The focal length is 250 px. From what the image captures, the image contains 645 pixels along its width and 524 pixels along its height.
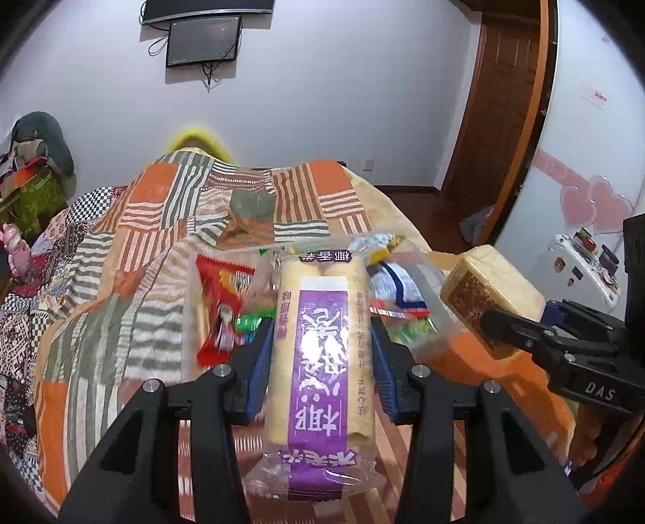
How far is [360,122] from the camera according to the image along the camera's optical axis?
5.053ft

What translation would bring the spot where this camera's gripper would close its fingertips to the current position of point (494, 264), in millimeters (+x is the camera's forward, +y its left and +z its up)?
(19, -125, 32)

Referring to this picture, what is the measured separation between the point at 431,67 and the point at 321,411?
2.197m

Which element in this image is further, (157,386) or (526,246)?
(526,246)

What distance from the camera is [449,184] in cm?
204.3

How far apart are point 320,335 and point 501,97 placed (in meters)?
2.246

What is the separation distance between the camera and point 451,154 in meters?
1.937

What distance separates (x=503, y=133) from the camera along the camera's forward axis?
53.18 inches

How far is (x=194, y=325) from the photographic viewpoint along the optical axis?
0.172m

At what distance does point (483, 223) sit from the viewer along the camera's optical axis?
1420 mm

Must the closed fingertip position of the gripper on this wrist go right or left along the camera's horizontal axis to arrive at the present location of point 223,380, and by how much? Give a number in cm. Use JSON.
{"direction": "left", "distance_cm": 3.3}

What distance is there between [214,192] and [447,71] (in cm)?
209.8

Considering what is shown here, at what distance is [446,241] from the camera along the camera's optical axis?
1.611 m

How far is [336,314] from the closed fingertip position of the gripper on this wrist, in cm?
2.8

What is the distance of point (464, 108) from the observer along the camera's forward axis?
5.352 ft

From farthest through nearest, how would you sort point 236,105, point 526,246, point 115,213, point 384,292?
point 236,105 → point 526,246 → point 115,213 → point 384,292

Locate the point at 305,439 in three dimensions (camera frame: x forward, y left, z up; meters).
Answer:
(0.074, 0.006, -0.065)

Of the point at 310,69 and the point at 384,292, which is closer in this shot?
the point at 384,292

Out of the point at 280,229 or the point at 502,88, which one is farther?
the point at 502,88

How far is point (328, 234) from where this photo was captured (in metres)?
0.541

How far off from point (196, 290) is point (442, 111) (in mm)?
2287

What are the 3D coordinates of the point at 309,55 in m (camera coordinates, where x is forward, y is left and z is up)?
(1.101, 0.083, 1.224)

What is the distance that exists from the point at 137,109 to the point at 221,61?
0.549 meters

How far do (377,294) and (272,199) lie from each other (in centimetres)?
42.4

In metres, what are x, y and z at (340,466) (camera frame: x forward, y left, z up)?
(0.067, -0.006, -0.075)

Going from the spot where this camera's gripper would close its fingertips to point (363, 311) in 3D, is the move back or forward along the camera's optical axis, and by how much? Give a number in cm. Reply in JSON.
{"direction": "back", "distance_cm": 2.2}

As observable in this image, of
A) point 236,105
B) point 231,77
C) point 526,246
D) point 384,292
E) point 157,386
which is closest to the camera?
point 157,386
